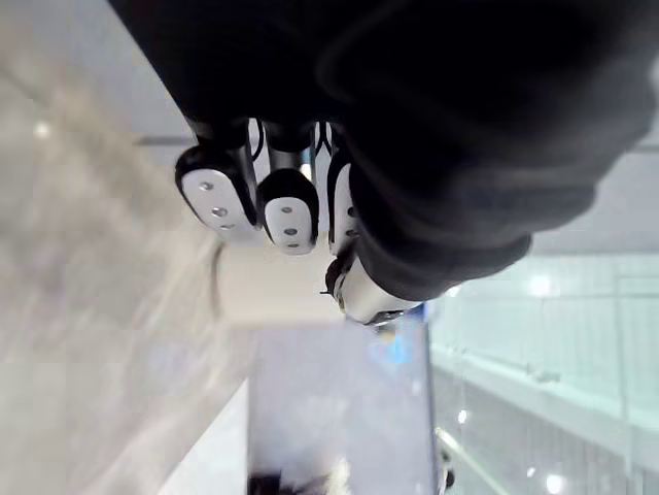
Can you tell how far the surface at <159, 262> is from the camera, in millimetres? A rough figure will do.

147 mm

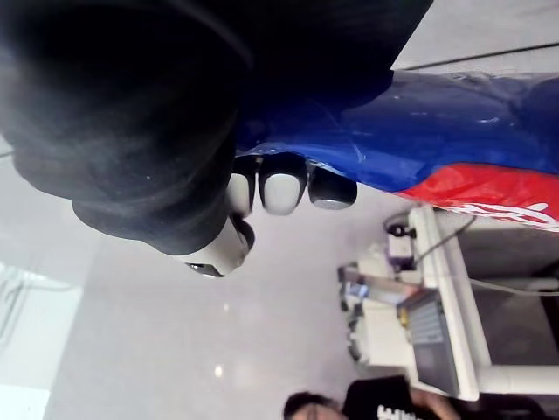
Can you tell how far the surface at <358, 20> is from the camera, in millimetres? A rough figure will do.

65 mm

